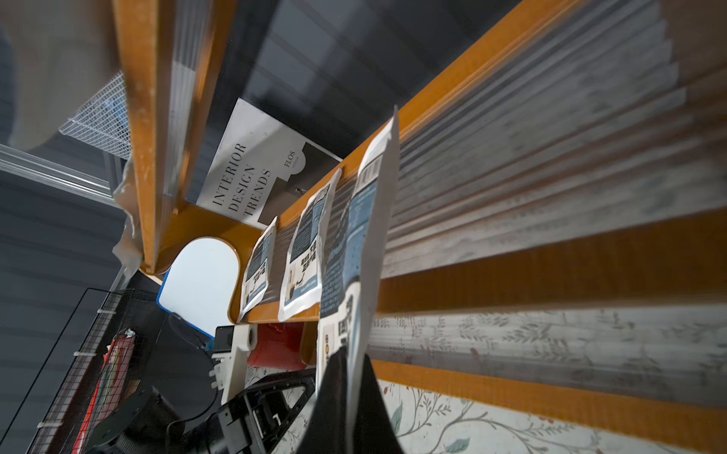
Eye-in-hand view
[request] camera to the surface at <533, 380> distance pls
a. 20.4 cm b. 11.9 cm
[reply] a. 20.4 cm
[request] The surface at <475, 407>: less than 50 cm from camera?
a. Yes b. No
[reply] a. Yes
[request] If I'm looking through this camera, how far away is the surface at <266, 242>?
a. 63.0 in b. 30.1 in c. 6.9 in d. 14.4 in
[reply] d. 14.4 in
